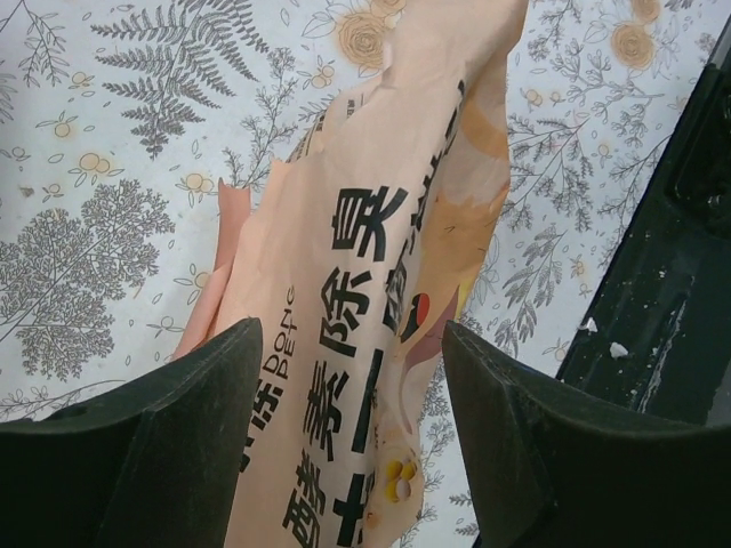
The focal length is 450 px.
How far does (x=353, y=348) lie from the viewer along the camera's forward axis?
11.6cm

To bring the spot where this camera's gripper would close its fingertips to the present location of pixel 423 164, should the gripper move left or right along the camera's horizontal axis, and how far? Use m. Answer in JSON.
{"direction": "right", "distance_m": 0.021}

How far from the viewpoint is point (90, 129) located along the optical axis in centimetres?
26.4

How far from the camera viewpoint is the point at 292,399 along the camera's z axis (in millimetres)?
146

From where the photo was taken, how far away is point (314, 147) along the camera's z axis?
0.205 m

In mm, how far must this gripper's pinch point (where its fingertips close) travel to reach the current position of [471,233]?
97

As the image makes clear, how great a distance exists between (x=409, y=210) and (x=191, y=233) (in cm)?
18.4

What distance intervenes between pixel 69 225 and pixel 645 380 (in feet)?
1.302

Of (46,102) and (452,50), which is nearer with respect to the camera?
(452,50)

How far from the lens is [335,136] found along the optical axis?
14.4cm

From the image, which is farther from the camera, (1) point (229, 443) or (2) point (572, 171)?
(2) point (572, 171)

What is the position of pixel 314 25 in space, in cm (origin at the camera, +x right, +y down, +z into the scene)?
(-2.8, -17.1, 30.1)

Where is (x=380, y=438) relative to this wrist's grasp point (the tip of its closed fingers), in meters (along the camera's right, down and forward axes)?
(0.010, 0.039, 0.010)

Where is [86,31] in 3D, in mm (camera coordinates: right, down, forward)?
(-165, -150, 270)

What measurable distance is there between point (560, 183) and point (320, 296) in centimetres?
25.9

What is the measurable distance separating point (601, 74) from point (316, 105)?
0.749 feet

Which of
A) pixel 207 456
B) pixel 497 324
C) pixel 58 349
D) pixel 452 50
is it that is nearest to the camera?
pixel 207 456

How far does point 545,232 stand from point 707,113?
0.184 meters

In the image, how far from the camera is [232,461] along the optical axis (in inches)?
4.64

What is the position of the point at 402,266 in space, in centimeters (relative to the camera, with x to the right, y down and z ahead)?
(1.3, -0.3, 12.9)

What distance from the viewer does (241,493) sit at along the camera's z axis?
142 mm

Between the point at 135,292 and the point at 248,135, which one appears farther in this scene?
the point at 248,135

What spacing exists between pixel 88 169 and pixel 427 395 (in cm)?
24.7

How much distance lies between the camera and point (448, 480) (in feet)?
0.929

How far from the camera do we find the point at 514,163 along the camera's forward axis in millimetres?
320

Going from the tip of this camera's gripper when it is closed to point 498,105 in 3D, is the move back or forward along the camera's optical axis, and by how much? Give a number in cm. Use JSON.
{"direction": "forward", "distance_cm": 5.2}

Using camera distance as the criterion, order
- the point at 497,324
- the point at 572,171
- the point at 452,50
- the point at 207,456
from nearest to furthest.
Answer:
1. the point at 207,456
2. the point at 452,50
3. the point at 497,324
4. the point at 572,171
